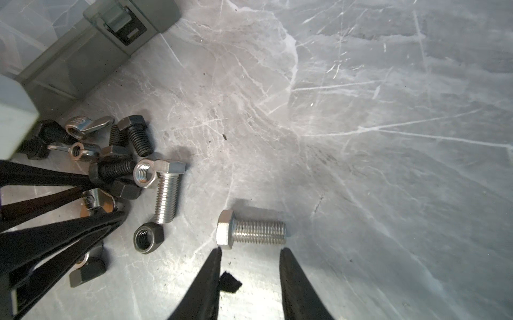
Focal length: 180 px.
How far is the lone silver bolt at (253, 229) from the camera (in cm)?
12.6
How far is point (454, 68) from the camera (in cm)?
13.3
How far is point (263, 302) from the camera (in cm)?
13.5
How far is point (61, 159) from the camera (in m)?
0.198
